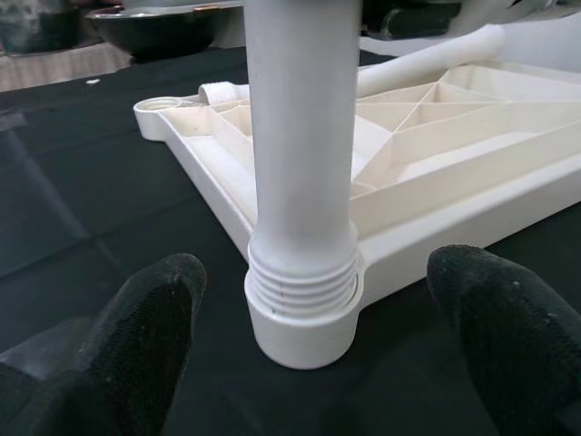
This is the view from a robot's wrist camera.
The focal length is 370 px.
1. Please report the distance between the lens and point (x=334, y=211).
13.6 centimetres
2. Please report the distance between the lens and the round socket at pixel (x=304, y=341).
16.2 centimetres
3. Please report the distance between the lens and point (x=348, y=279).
15.4 centimetres
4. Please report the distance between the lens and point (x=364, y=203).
17.9 centimetres
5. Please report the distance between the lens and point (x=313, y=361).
17.1 centimetres
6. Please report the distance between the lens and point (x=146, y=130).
41.0 centimetres
